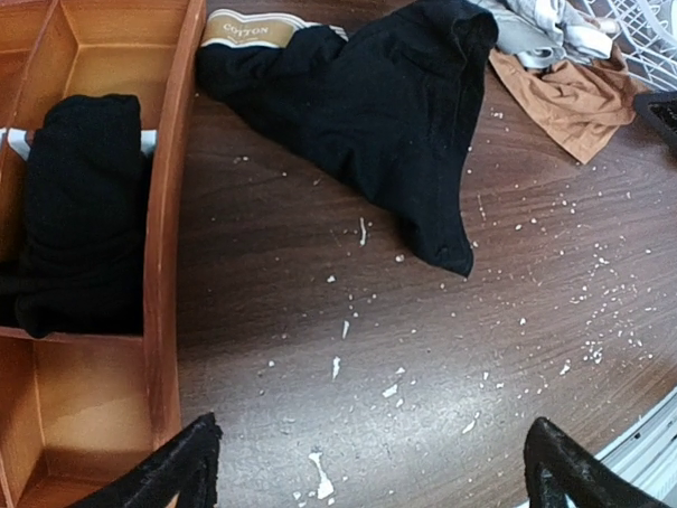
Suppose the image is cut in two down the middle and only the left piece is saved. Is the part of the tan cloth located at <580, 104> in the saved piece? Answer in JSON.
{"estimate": "no"}
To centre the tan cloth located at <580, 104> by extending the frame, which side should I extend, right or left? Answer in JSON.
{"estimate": "right"}
